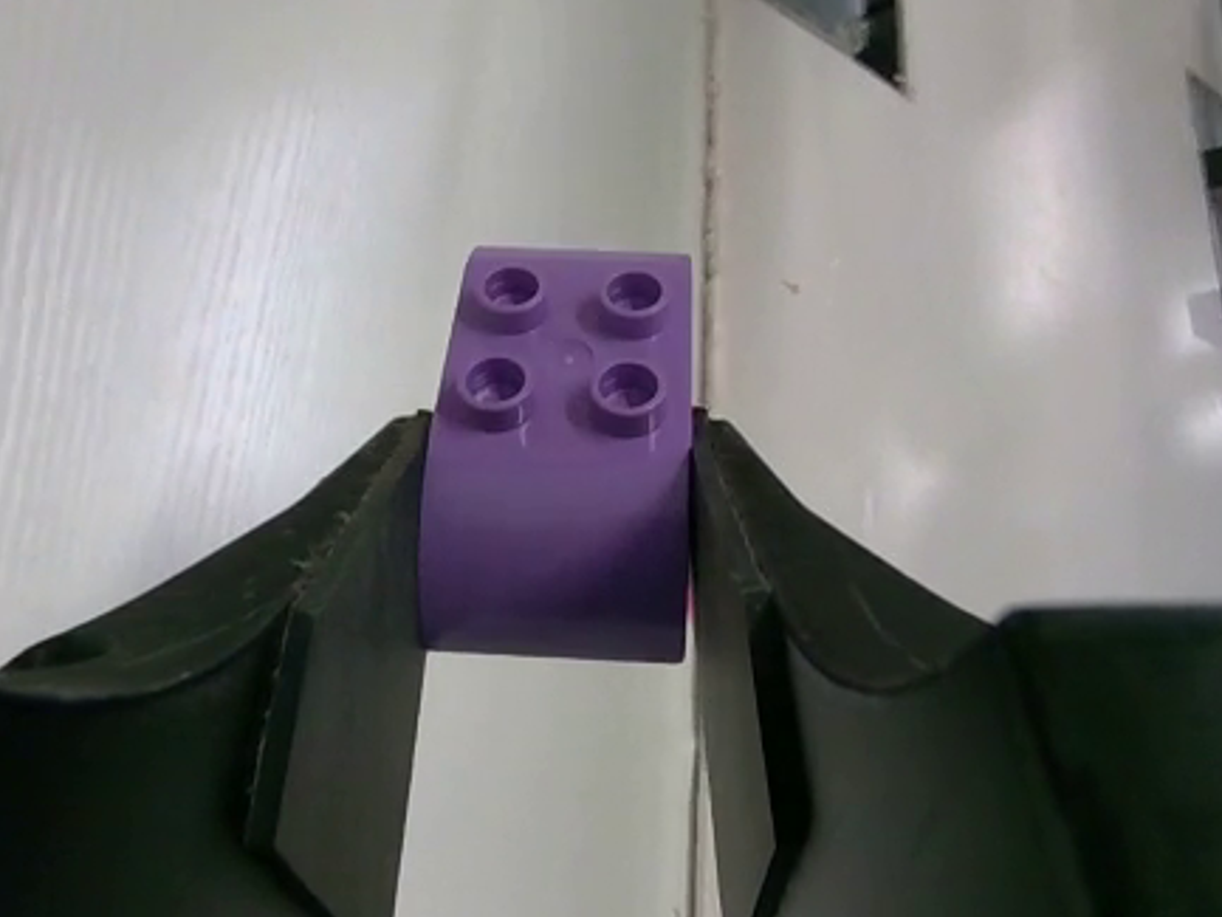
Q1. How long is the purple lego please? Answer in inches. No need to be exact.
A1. It comes to about 2 inches.

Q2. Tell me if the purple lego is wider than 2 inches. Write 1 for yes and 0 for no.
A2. 0

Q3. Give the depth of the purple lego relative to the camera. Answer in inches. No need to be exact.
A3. About 5 inches.

